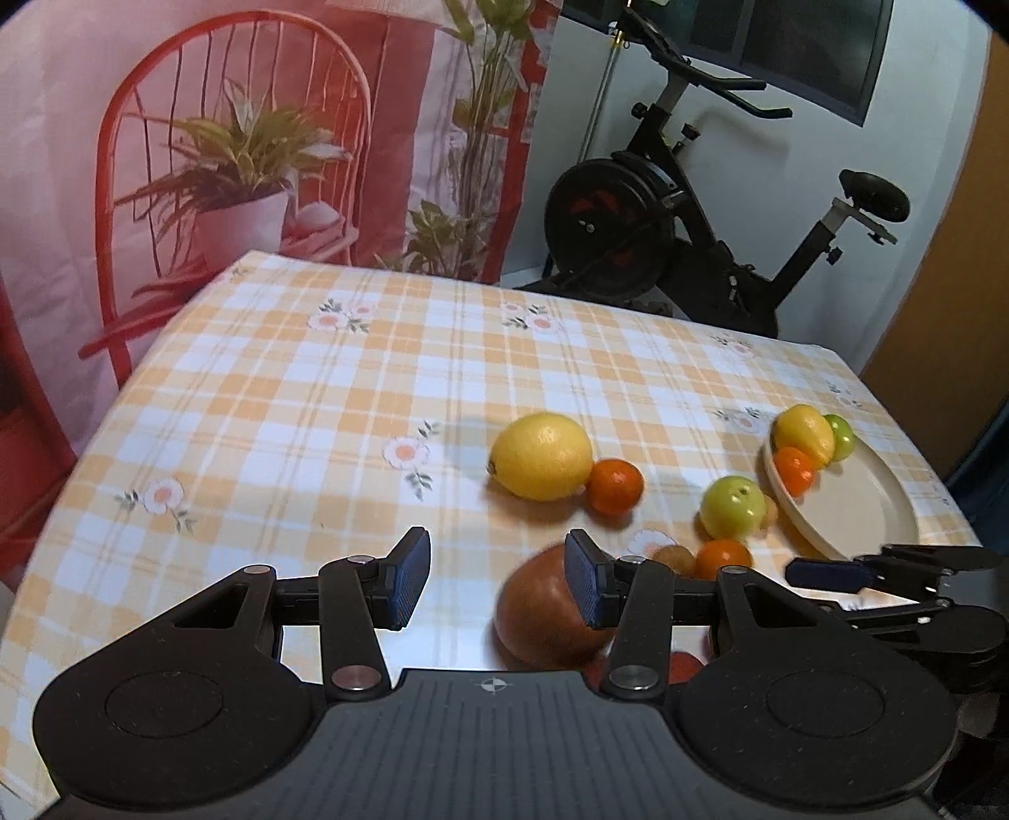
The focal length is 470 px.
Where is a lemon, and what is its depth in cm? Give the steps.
Position in the image: (541, 456)
Edge pixels: (493, 444), (591, 468)
Size in the image = √((591 − 493)² + (468 − 444)²) = 101 px
True size ≈ 6.2 cm
Depth = focal length × true size ÷ size in the image = 470 × 6.2 ÷ 101 = 28.9 cm
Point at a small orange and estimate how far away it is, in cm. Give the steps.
Position in the image: (615, 485)
Edge pixels: (604, 514), (625, 461)
Size in the image = √((625 − 604)² + (514 − 461)²) = 57 px
True size ≈ 3.6 cm
Depth = focal length × true size ÷ size in the image = 470 × 3.6 ÷ 57 = 29.7 cm
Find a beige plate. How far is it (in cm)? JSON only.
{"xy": [856, 508], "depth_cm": 34.4}
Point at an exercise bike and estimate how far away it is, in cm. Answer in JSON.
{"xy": [615, 246], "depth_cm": 137.2}
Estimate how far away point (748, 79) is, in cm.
74.4
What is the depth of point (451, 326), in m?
0.443
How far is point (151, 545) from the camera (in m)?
0.218
